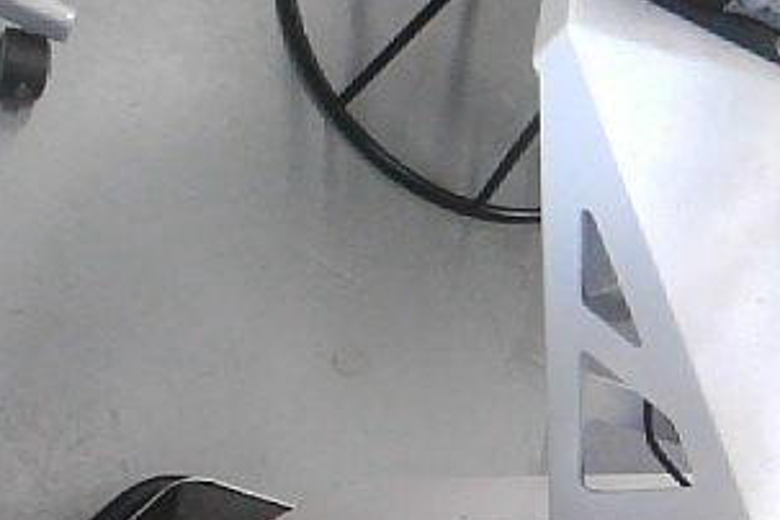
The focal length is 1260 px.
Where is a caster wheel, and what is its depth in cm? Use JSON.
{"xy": [16, 65], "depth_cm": 114.2}
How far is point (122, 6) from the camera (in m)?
1.28
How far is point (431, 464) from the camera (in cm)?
128.9
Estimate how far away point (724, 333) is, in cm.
49.6
